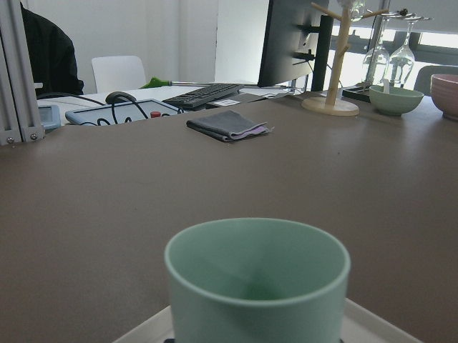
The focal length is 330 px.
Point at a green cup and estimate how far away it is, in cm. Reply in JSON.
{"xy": [253, 280], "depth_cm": 16.4}
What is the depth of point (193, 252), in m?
0.15
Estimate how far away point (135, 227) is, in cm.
34.8
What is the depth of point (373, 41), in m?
1.12
